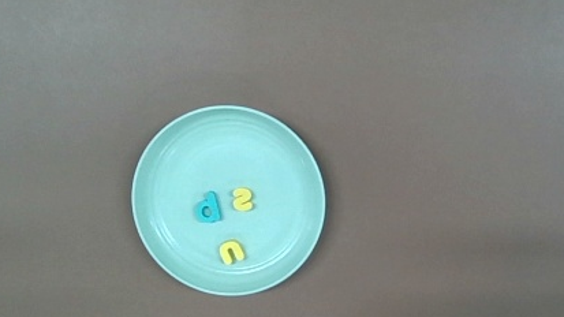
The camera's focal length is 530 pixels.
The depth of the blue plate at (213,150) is 21.6 inches.
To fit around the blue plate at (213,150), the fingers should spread 7.8 inches.
